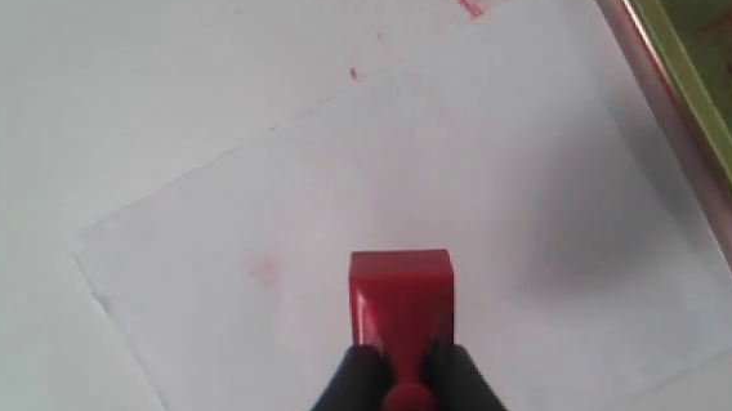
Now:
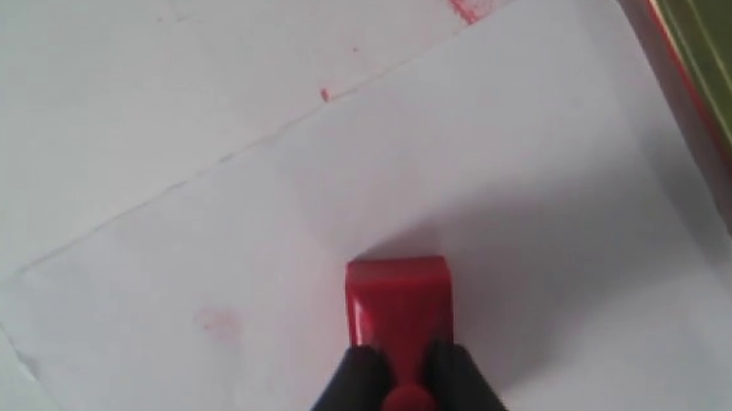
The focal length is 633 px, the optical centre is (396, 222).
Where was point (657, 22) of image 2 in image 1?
[629, 14]
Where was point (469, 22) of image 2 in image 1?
[474, 15]
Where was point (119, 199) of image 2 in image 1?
[183, 161]
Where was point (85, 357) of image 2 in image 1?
[149, 297]
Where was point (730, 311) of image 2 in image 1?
[700, 263]
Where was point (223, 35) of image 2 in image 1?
[273, 26]
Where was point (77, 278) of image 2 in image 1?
[146, 228]
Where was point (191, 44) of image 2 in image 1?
[246, 33]
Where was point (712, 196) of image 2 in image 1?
[680, 162]
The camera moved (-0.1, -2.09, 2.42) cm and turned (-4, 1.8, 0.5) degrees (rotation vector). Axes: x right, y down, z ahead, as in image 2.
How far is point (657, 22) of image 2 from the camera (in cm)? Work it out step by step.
Match in image 1: (629, 14)
Lens distortion: small
Corrected for the turn = (629, 14) rotated by (4, -1.8, -0.5) degrees = (610, -36)
Shift in y = -36 - 22 = -58 px
Pixels from centre = -36 - 222 = -258 px
Depth = (focal length · move down - pixels from centre · move ahead) / shift = (633 · (-2.09) - (-258) · 2.42) / (-58) = (-1322.97 - (-624.36)) / (-58) = -698.61 / (-58) = 12.0 cm
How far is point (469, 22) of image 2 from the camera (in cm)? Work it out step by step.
Match in image 1: (474, 15)
Lens distortion: small
Corrected for the turn = (474, 15) rotated by (4, -1.8, -0.5) degrees = (454, -35)
Shift in y = -35 - 22 = -57 px
Pixels from centre = -35 - 222 = -257 px
Depth = (focal length · move down - pixels from centre · move ahead) / shift = (633 · (-2.09) - (-257) · 2.42) / (-57) = (-1322.97 - (-621.94)) / (-57) = -701.03 / (-57) = 12.3 cm
